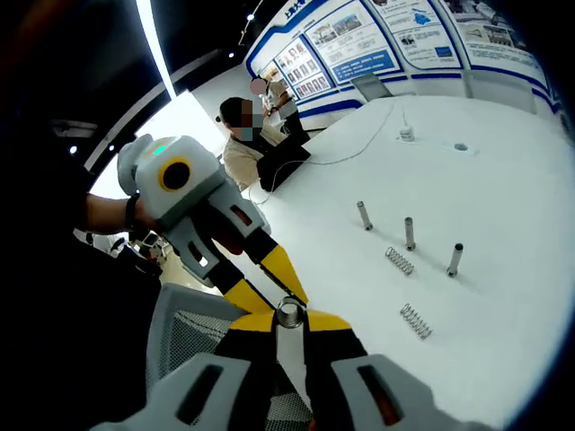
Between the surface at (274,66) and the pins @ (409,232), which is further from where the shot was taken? The surface at (274,66)
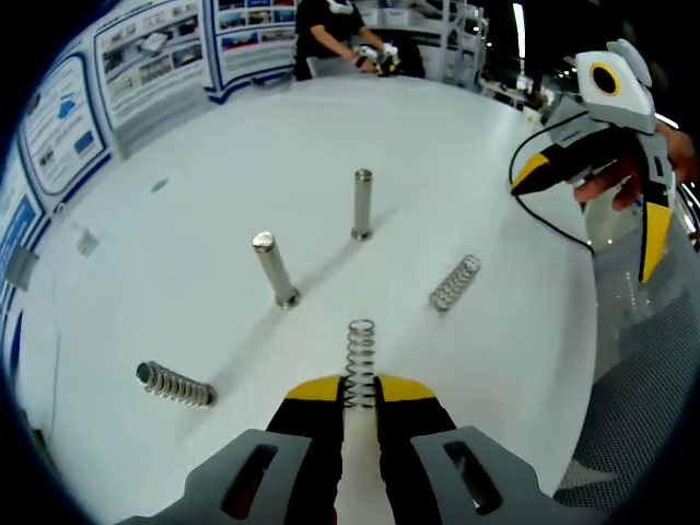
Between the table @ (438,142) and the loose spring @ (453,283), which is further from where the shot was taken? The table
